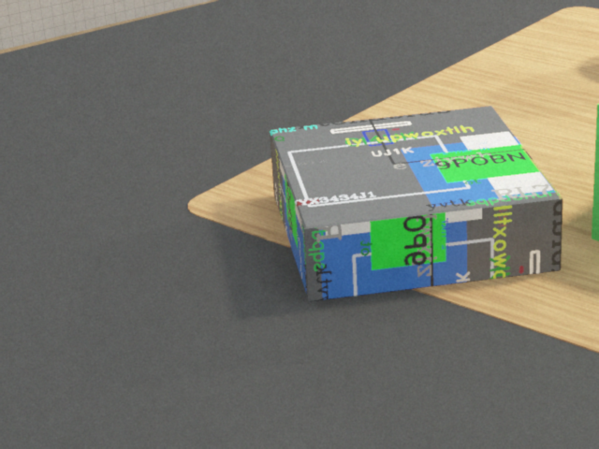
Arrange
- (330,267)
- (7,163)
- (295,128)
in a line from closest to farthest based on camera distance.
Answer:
1. (330,267)
2. (295,128)
3. (7,163)

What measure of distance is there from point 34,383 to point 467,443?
19.9cm

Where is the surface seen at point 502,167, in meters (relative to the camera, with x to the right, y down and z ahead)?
(0.103, -0.029, 0.721)

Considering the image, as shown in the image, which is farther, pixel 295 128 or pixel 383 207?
pixel 295 128

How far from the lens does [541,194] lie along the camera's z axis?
2.267 feet

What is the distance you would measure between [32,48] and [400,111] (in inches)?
12.38

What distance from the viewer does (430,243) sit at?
0.69 m

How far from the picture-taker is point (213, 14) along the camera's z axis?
3.654 ft

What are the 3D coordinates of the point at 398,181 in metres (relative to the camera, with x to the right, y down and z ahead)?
(0.050, -0.021, 0.713)

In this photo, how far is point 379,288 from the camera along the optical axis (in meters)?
0.69

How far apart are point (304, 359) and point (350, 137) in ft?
0.54

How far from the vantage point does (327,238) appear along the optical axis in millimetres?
676

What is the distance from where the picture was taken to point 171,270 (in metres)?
0.73

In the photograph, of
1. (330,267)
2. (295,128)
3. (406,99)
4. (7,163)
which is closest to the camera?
(330,267)

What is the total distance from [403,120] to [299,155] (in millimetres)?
72

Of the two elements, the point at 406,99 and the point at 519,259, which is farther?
the point at 406,99

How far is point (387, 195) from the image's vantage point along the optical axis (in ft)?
2.29

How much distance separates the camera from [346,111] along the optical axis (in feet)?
3.00

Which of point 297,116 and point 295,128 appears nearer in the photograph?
point 295,128

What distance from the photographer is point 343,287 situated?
0.69 metres

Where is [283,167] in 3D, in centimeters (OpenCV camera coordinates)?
(-0.9, -3.0, 73.8)

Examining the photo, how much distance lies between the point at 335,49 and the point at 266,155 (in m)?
0.19

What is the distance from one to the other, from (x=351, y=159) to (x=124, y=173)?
0.551 ft
